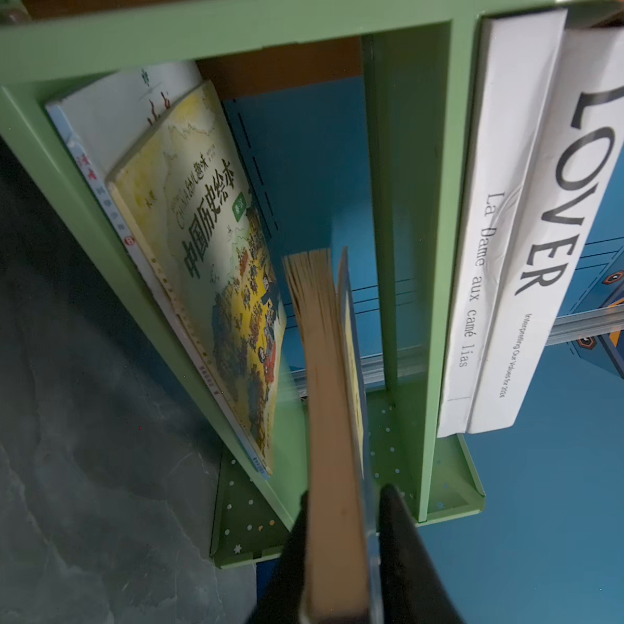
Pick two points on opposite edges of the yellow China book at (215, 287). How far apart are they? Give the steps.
Physical span ≈ 23.1 cm
Edges: (156, 124), (271, 440)
Span in the image = sqrt((271 - 156)^2 + (440 - 124)^2) = 336 px
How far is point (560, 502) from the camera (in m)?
0.675
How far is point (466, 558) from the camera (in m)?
0.641
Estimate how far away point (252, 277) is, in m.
0.319
